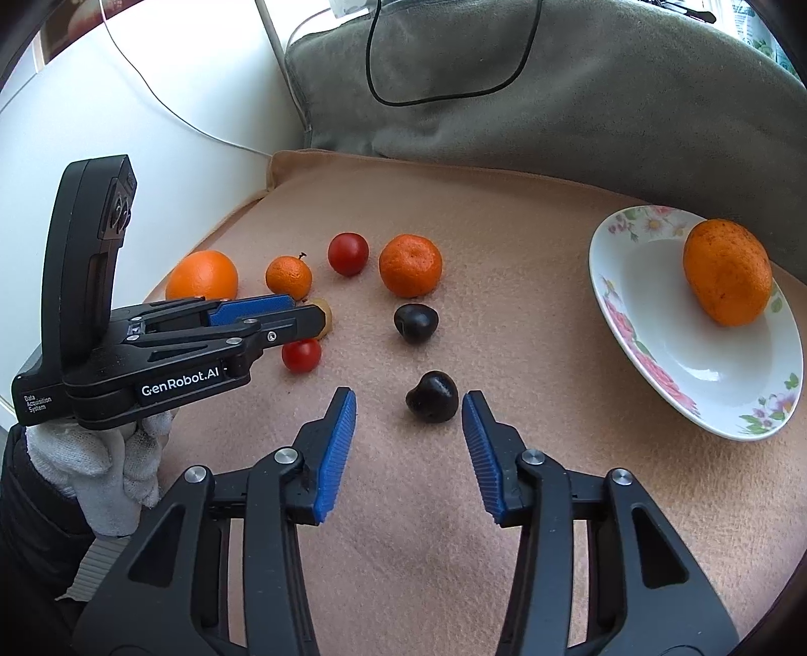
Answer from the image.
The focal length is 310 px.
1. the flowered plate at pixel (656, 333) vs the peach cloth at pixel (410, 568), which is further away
As for the flowered plate at pixel (656, 333) and the peach cloth at pixel (410, 568), the farther away is the flowered plate.
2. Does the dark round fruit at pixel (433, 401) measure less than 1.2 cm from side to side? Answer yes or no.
No
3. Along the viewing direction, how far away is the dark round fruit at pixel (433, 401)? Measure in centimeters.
From the lens, the dark round fruit at pixel (433, 401) is about 13.8 cm away.
